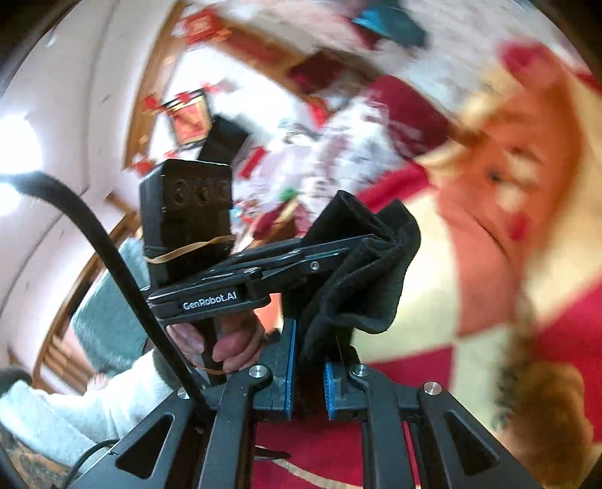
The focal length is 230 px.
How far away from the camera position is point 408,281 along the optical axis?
0.235 meters

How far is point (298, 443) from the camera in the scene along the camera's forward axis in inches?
8.05

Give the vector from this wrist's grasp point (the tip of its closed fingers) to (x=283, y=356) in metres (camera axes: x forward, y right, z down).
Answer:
(-0.040, -0.009, 0.000)

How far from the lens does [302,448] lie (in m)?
0.196

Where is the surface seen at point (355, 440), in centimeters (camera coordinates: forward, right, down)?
(16.3, 4.8, 15.8)

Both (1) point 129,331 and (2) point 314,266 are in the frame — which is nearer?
(2) point 314,266

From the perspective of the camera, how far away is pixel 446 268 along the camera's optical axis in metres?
0.207

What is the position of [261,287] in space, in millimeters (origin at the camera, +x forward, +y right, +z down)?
(114, -20, 11)

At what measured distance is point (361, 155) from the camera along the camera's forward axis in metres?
0.476

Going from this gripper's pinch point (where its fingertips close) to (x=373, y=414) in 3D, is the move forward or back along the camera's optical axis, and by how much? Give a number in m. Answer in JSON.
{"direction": "back", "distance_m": 0.073}

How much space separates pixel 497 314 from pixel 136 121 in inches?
130.82

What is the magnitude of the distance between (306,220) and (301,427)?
0.529 m

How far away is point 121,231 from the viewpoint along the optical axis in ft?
9.569

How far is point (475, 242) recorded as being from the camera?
19.2 centimetres

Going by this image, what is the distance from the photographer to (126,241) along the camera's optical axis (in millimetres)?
705

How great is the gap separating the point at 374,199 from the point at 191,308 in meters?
0.368

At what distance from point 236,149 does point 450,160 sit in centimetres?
223.4

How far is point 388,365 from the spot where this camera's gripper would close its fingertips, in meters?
0.118

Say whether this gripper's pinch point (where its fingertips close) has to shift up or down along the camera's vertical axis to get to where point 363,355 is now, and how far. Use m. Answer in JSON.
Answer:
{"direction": "down", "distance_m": 0.057}

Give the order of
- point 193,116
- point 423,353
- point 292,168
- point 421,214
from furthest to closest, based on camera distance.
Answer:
point 193,116
point 292,168
point 421,214
point 423,353

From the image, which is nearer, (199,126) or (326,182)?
(326,182)

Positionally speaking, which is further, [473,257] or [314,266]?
[473,257]

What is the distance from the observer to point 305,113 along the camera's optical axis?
173.9 cm

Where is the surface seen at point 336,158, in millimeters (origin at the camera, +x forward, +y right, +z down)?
(530, 85, -269)

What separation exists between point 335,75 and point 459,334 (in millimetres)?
1488

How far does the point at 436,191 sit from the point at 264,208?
2.915ft

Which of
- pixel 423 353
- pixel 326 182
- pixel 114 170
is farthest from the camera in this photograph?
pixel 114 170
